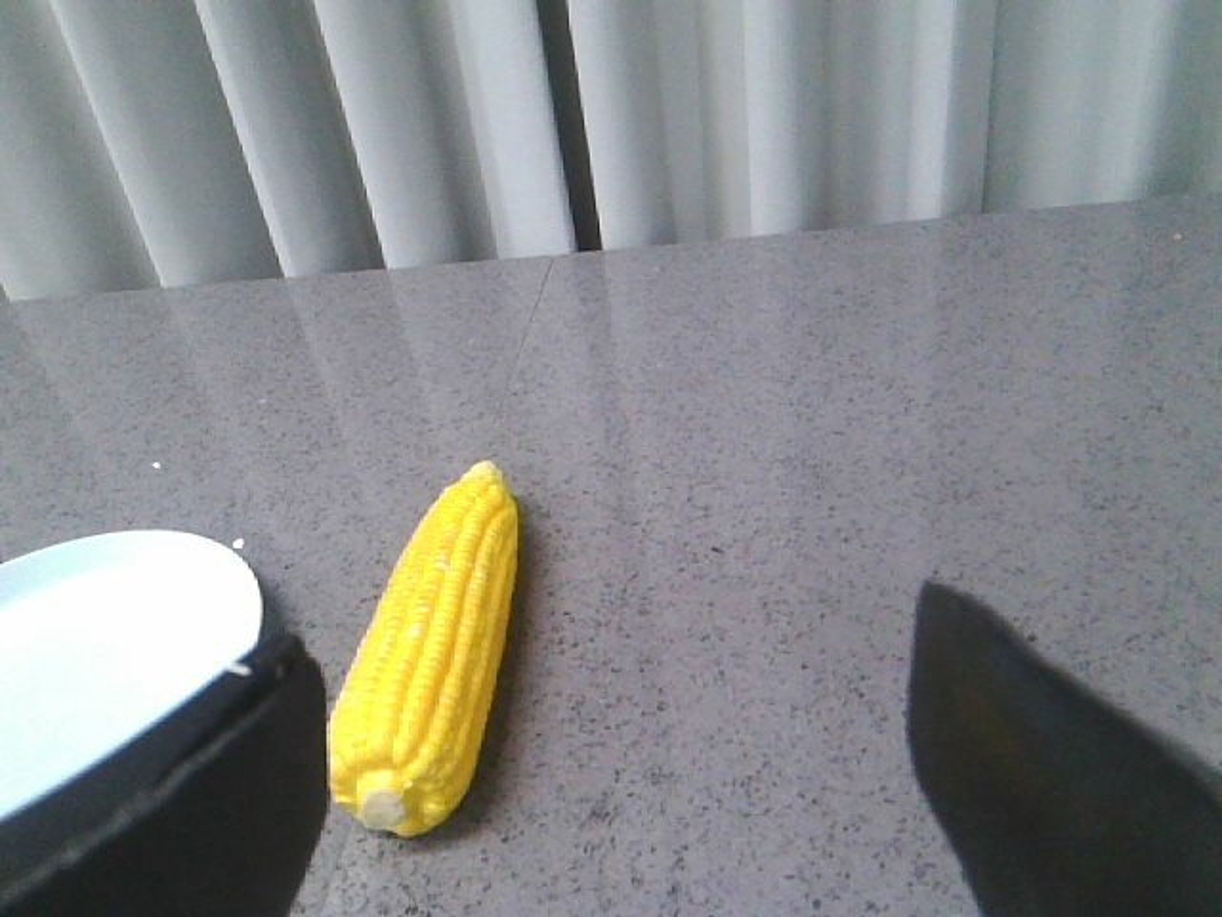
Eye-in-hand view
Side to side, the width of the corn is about 0.05m.
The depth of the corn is 0.29m.
